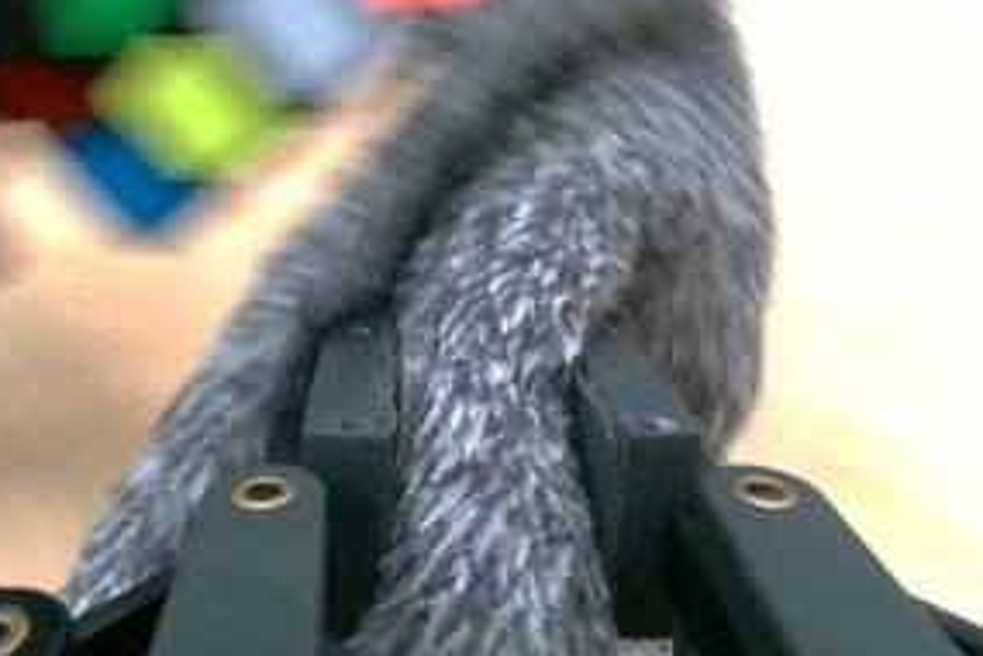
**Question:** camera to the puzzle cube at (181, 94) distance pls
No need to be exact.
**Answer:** Approximately 4in

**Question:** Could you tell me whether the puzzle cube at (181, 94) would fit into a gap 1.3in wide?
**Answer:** Yes

